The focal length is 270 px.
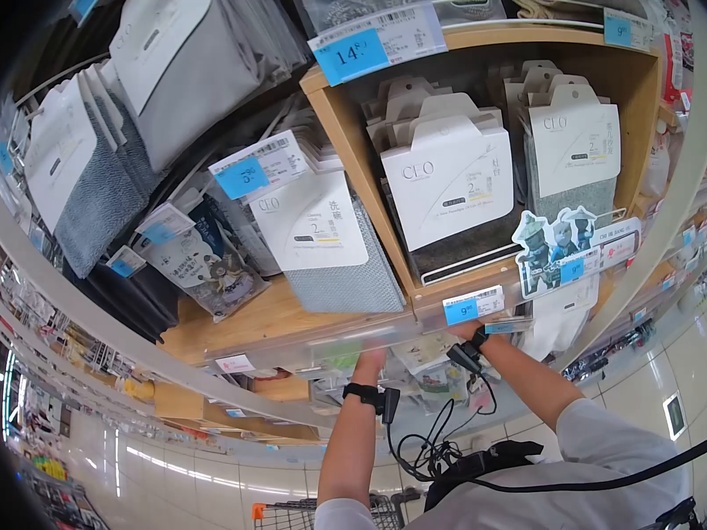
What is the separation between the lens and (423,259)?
13.16 inches

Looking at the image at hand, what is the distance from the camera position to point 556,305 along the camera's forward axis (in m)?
0.41

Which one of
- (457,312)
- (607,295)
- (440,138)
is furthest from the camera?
(607,295)

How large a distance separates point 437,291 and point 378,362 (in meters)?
0.20

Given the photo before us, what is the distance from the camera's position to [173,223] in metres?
0.23

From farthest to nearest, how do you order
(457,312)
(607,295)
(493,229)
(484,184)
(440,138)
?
(607,295), (457,312), (493,229), (484,184), (440,138)

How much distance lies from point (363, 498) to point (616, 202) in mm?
608

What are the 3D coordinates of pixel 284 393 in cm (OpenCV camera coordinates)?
(-21.7, 38.5, 73.8)

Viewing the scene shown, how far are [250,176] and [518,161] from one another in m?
0.35

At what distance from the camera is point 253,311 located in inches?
18.70

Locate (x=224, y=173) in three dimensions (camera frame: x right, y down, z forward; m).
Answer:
(-0.111, -0.077, 0.204)

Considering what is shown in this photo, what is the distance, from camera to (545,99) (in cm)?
23.1

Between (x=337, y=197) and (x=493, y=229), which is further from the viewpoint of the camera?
(x=493, y=229)

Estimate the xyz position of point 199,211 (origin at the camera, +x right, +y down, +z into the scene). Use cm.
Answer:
(-24.2, -8.2, 36.8)

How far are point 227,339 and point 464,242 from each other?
43.7cm

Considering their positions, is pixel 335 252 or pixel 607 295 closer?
pixel 335 252

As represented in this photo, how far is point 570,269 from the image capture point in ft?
0.95

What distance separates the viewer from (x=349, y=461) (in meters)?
0.33

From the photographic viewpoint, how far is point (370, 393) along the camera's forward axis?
0.45 m

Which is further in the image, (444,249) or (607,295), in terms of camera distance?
(607,295)

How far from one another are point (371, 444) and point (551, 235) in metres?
0.41

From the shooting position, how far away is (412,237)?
314 millimetres

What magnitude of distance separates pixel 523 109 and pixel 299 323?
0.43 meters
